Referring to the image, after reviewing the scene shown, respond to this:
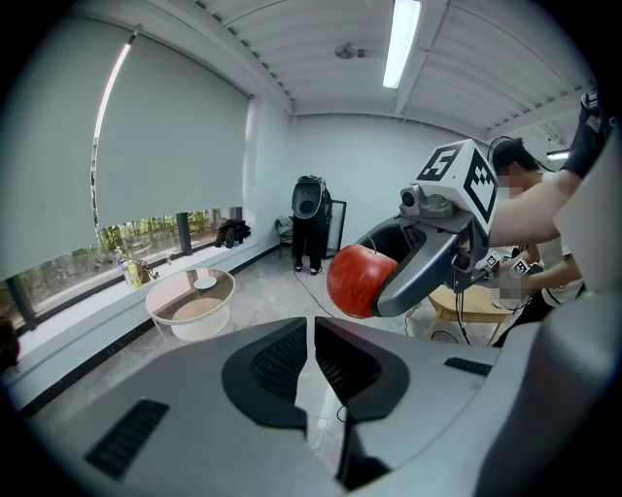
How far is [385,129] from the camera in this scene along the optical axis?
7.204 feet

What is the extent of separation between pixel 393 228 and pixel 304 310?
4.808 feet

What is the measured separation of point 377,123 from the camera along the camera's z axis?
7.218 feet

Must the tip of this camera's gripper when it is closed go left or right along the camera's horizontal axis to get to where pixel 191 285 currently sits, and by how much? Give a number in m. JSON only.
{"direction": "left", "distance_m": 0.898}

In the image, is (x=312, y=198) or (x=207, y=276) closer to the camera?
(x=207, y=276)

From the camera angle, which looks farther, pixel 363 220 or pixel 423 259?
pixel 363 220

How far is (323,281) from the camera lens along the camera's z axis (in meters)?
2.04

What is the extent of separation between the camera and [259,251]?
247.7 centimetres

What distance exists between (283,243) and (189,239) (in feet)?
6.37

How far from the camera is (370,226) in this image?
2738 millimetres

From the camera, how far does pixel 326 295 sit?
5.660 feet

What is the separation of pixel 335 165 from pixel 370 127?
1.05m

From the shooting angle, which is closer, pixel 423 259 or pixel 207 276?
pixel 423 259

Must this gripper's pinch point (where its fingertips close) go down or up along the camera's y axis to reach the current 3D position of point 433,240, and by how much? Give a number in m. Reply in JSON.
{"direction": "up", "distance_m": 0.060}

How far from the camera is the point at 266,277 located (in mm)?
2009

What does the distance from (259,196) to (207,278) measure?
63.99 inches

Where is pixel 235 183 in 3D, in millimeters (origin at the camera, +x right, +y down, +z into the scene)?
(-1107, -932, 1931)

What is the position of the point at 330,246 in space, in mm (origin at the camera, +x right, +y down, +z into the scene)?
(395, -21, 2901)

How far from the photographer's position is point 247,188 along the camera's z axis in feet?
6.99

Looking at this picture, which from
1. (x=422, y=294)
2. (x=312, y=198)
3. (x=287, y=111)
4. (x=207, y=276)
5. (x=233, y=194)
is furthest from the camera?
(x=287, y=111)

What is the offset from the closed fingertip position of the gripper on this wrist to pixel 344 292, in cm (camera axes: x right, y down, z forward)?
(2.3, -1.2, 1.9)

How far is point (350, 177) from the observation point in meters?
2.62

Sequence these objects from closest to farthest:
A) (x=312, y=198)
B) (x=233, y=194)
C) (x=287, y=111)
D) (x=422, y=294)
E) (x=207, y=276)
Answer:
(x=422, y=294)
(x=207, y=276)
(x=312, y=198)
(x=233, y=194)
(x=287, y=111)

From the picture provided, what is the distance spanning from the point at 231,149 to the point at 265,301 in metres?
2.05

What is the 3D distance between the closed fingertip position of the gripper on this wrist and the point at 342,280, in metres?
0.04

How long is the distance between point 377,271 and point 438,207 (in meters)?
0.10

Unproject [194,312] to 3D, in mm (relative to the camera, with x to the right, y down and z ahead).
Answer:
(-682, 383, 691)
